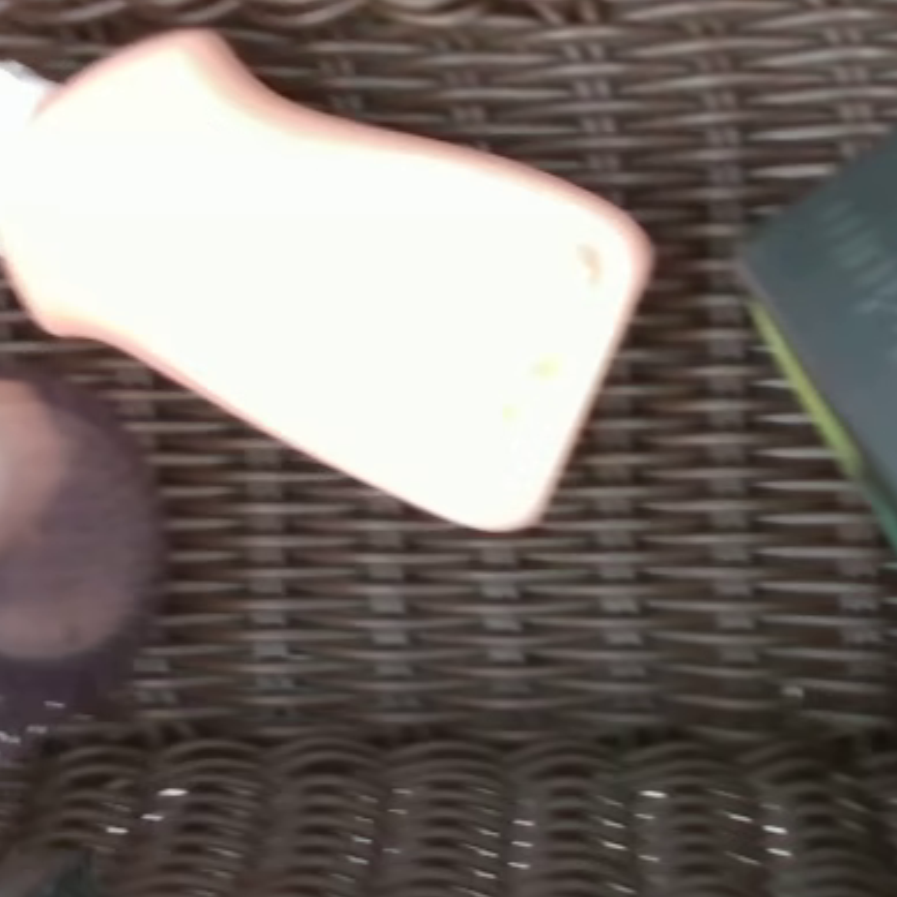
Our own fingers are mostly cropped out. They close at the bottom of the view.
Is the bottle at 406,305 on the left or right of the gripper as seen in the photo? That's left.
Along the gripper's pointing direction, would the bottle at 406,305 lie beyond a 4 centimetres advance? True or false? true
